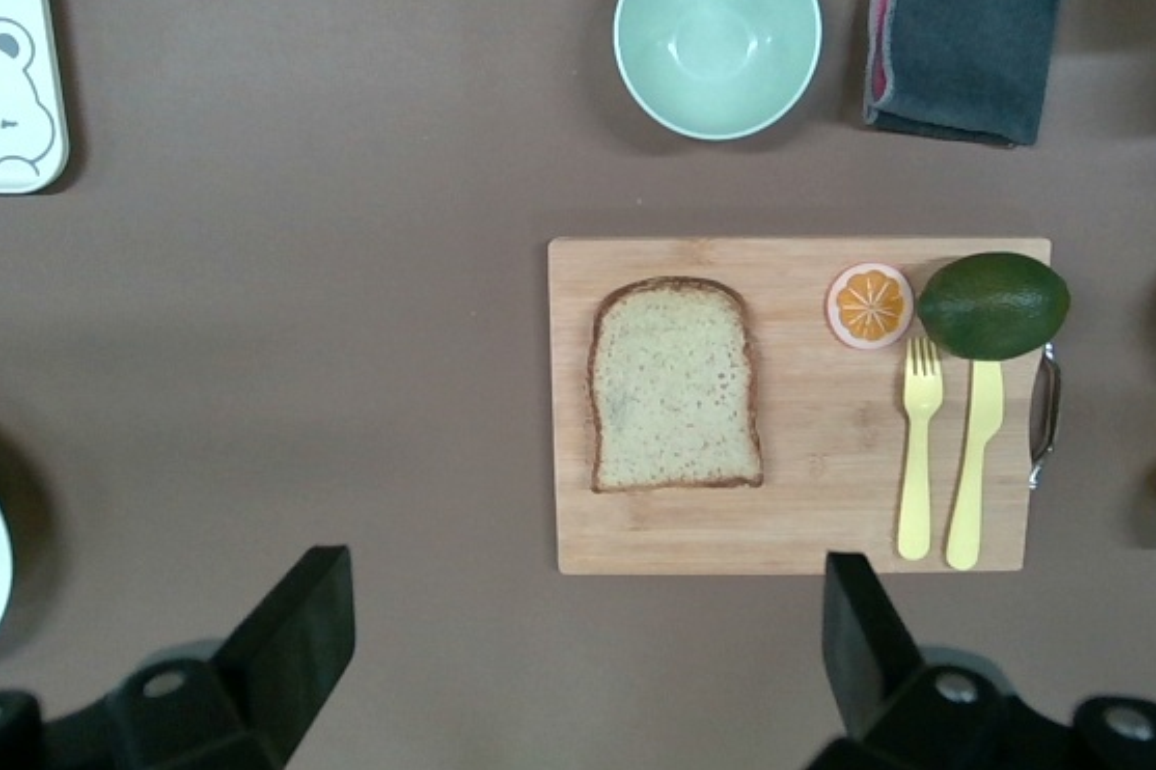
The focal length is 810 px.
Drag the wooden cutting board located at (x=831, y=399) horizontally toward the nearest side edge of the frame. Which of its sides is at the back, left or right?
Left
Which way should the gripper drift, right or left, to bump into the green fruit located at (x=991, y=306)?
Right
